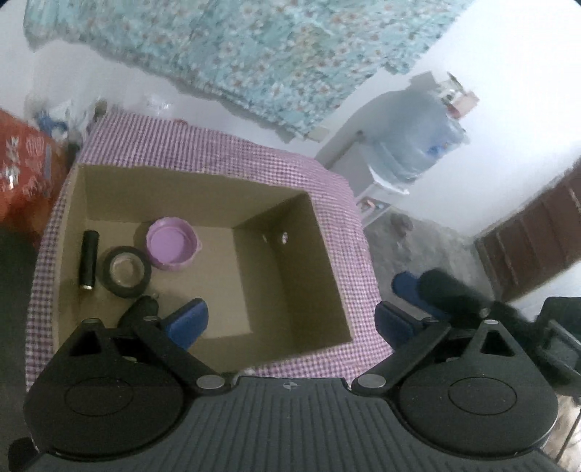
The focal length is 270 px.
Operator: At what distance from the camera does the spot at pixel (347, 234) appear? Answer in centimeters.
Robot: 54.5 cm
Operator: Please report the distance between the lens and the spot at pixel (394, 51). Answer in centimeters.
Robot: 73.9 cm
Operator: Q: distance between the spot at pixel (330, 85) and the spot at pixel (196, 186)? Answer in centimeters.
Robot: 77.3 cm
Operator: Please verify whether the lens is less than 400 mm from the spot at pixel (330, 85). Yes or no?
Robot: no
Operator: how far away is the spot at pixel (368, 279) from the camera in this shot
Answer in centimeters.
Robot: 51.9 cm
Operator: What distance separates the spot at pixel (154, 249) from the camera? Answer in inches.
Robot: 12.2 in
